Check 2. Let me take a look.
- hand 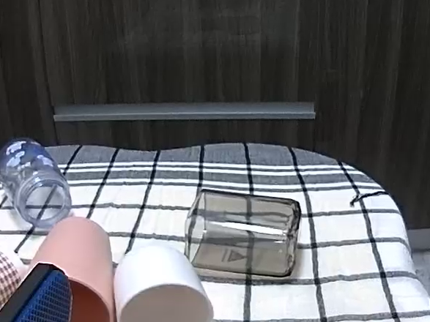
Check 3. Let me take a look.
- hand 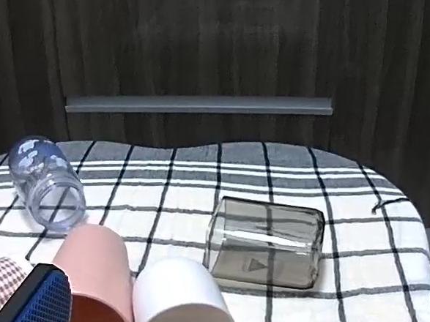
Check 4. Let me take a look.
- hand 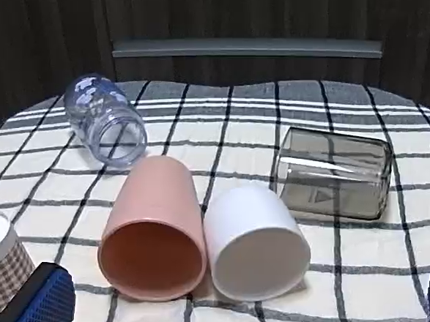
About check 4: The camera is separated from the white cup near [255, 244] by 27.7 cm.
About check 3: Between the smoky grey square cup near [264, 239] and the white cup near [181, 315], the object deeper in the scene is the smoky grey square cup.
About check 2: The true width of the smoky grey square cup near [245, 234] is 7.2 cm.
